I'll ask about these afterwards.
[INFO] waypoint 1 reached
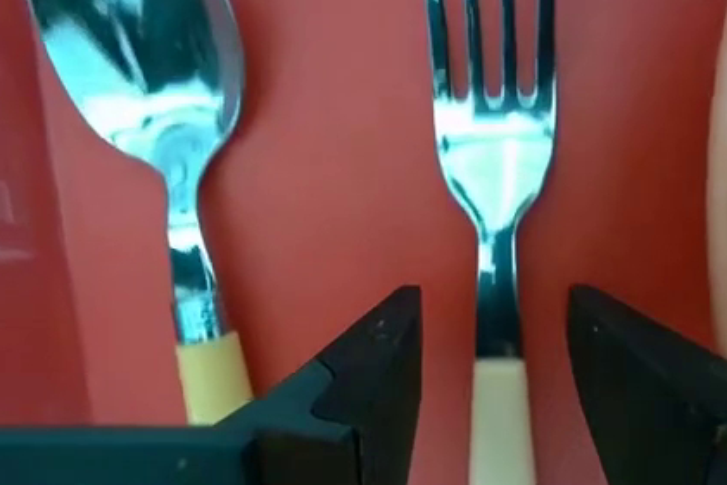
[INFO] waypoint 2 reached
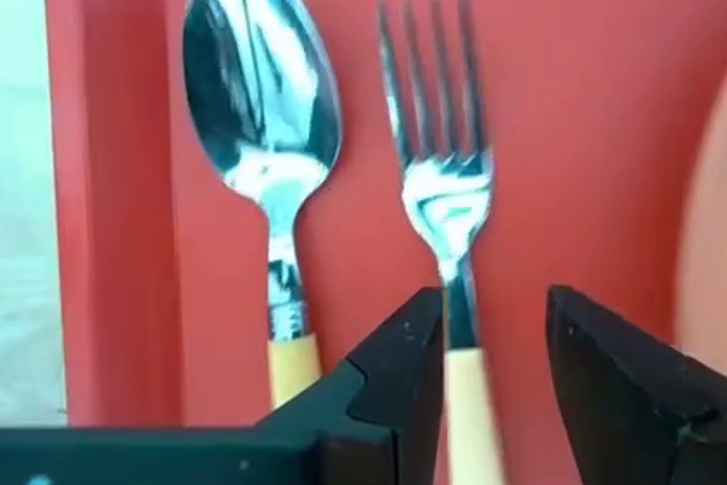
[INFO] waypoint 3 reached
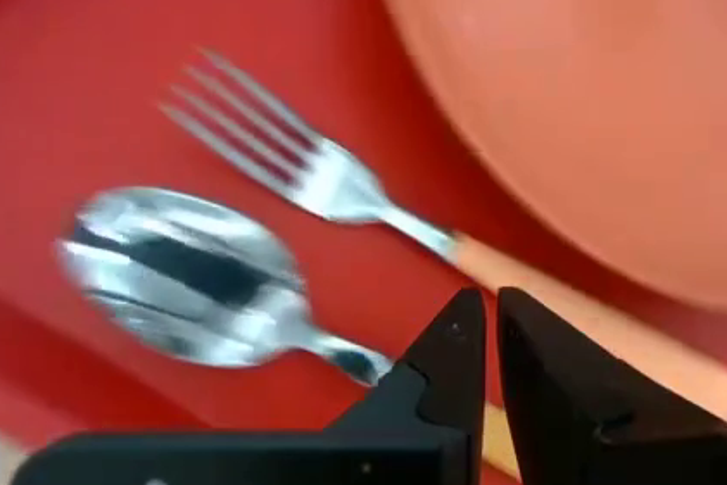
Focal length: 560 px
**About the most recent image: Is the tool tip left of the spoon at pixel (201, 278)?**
No

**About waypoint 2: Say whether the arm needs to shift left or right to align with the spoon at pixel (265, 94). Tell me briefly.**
Confirmed: left.

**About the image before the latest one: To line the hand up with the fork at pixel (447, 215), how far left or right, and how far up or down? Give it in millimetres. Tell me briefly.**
Adjust 7 millimeters to the left and 0 millimeters up.

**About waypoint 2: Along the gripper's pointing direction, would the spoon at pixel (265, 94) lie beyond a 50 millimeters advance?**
Yes

